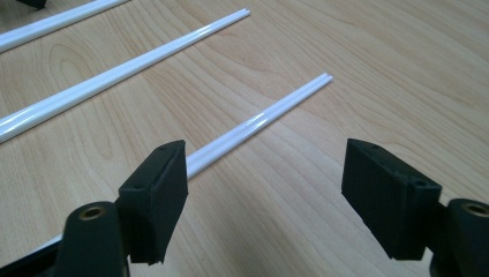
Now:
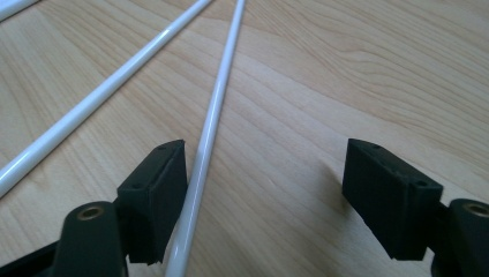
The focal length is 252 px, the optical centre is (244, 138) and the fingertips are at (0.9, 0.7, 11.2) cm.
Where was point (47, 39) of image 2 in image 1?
[148, 102]
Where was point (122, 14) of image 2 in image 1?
[205, 87]
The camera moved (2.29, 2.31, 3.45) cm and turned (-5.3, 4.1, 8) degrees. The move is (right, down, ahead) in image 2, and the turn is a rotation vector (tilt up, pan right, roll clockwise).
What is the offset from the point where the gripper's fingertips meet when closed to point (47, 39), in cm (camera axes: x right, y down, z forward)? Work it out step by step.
In image 1: (148, 102)
Lens distortion: small
With the camera's turn undone = (148, 102) rotated by (5.3, -4.1, -8) degrees = (119, 92)
Parallax in x = 119 - 47 = 72 px
Pixels from centre = 119 - 244 = -125 px
Depth = (focal length · move right - pixels from centre · move ahead) / parallax = (252 · 2.29 - (-125) · 3.45) / 72 = (577.08 - (-431.25)) / 72 = 1008.33 / 72 = 14.0 cm
Right of the camera = (x - centre x) · depth / focal length = (47 - 244) · 14.0 / 252 = -10.9 cm
Down from the camera = (y - centre y) · depth / focal length = (39 - 138) · 14.0 / 252 = -5.5 cm
From the fingertips = (right, down, depth) - fingertips = (-10.9, -5.5, 14.0) - (0.9, 0.7, 11.2) = (-11.8, -6.2, 2.8) cm
Between the fingers? no
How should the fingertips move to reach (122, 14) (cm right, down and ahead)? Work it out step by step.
In image 1: (205, 87)
Lens distortion: small
With the camera's turn undone = (205, 87) rotated by (5.3, -4.1, -8) degrees = (177, 69)
Parallax in x = 177 - 122 = 55 px
Pixels from centre = 177 - 244 = -67 px
Depth = (focal length · move right - pixels from centre · move ahead) / parallax = (252 · 2.29 - (-67) · 3.45) / 55 = (577.08 - (-231.15)) / 55 = 808.23 / 55 = 14.7 cm
Right of the camera = (x - centre x) · depth / focal length = (122 - 244) · 14.7 / 252 = -7.1 cm
Down from the camera = (y - centre y) · depth / focal length = (14 - 138) · 14.7 / 252 = -7.2 cm
From the fingertips = (right, down, depth) - fingertips = (-7.1, -7.2, 14.7) - (0.9, 0.7, 11.2) = (-8.0, -7.9, 3.5) cm
Between the fingers? no
